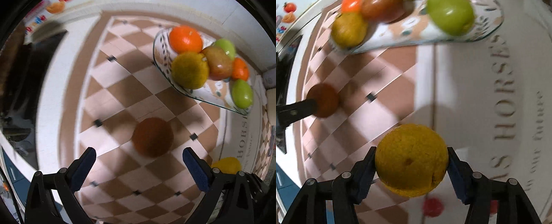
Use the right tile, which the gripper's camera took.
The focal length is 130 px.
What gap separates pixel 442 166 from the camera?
0.09m

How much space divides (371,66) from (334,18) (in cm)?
22.2

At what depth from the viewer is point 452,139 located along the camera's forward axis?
0.14 meters

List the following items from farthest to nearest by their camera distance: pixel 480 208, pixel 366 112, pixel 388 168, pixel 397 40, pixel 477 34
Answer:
1. pixel 366 112
2. pixel 397 40
3. pixel 477 34
4. pixel 388 168
5. pixel 480 208

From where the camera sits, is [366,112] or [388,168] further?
[366,112]

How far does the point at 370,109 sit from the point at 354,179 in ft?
0.38

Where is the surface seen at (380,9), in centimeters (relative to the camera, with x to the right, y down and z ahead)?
(-4.0, -12.7, 12.2)

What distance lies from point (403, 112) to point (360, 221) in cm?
22.6

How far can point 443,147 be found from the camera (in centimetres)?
9.3

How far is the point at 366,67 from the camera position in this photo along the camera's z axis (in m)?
0.18

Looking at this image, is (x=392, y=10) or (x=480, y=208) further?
(x=392, y=10)

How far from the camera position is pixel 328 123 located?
0.630 feet

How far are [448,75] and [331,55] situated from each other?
0.725 ft

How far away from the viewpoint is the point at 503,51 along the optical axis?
0.13 metres

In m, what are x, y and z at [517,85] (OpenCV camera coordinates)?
(0.132, -0.034, 0.125)

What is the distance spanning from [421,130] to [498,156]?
0.359 feet

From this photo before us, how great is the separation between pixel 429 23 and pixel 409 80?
0.286 ft

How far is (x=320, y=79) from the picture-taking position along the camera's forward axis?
0.20m

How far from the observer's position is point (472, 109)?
140mm

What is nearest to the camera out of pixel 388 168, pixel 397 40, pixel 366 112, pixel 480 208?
pixel 480 208

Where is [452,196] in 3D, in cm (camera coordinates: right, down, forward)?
(5.1, 10.7, 13.7)

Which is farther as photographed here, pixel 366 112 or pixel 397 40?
pixel 366 112

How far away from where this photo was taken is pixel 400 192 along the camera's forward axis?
8.2 centimetres
